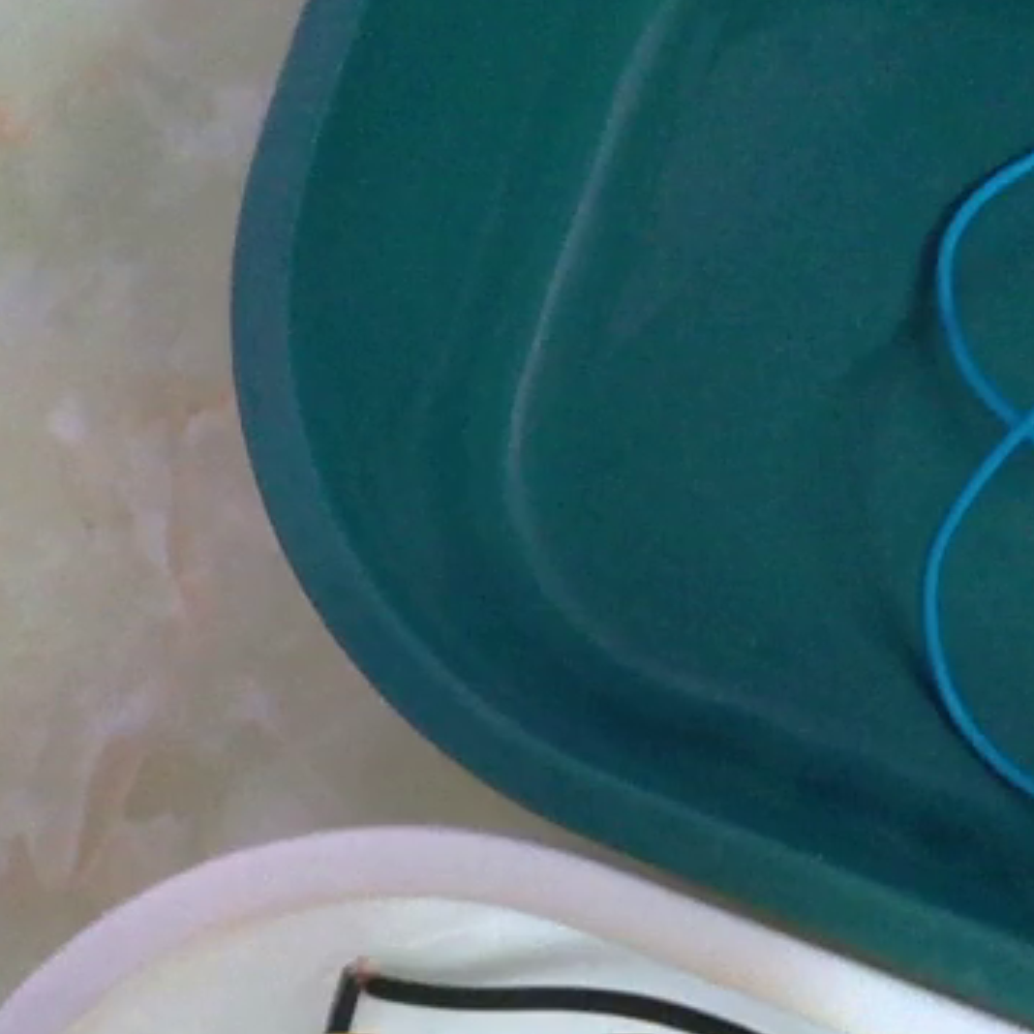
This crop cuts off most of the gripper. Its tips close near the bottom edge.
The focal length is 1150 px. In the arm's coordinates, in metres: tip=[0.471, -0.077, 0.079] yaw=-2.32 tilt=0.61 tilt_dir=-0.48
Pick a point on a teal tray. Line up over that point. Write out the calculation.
Teal tray: at (707, 402)
Spot straight below the gripper: (565, 927)
Gap right in the picture ≈ 0.018 m
Gap up in the picture ≈ 0.069 m
Picture right, in the arm's axes = (cos(yaw), sin(yaw)) = (cos(-2.32), sin(-2.32)) = (-0.681, -0.732)
Picture up, in the arm's axes = (-sin(yaw), cos(yaw)) = (0.732, -0.681)
Move = gap right · picture right + gap up · picture up = 0.018 · (-0.681, -0.732) + 0.069 · (0.732, -0.681) = (0.038, -0.060) m
New position = tip + move = (0.471, -0.077) + (0.038, -0.060) = (0.509, -0.137) m
Length of the move = √(0.038² + (-0.060)²) = 0.071 m
Lined up to begin with (within 0.02 m)? 0.071 ≥ 0.02, so no
